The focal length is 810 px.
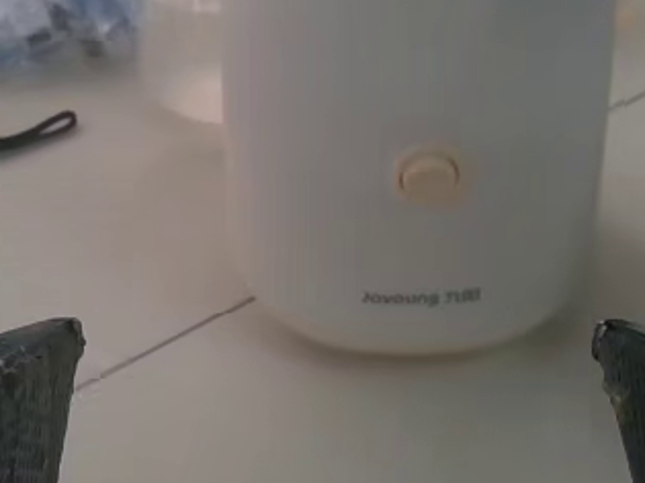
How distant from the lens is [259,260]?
276 millimetres

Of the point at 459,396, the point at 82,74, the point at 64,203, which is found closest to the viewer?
the point at 459,396

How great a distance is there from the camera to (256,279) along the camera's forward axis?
0.282 metres

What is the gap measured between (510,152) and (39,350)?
0.572 ft

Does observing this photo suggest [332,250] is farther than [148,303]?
No

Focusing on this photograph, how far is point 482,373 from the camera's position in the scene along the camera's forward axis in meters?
0.279

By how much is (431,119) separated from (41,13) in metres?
0.324

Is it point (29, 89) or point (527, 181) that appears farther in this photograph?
point (29, 89)

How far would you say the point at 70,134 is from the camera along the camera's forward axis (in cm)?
41.1

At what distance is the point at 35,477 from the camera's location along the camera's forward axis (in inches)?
3.18

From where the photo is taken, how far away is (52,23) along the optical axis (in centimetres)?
46.5

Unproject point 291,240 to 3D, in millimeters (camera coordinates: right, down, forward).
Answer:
(-10, 0, 260)

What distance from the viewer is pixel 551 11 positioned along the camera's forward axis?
21.9 centimetres

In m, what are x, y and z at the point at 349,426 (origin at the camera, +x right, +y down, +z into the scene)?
(0.008, 0.061, 0.265)

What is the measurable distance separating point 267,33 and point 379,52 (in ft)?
0.110

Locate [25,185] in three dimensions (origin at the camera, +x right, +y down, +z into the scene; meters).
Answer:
(-0.142, -0.027, 0.380)

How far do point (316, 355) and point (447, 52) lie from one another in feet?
0.399

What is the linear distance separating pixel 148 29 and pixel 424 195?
0.235 metres

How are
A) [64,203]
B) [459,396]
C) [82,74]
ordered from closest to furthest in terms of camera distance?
[459,396], [64,203], [82,74]

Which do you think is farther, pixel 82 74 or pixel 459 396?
pixel 82 74

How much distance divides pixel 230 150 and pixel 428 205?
0.229ft

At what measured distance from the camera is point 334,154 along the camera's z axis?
0.236 metres

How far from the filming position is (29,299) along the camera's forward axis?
1.052 feet
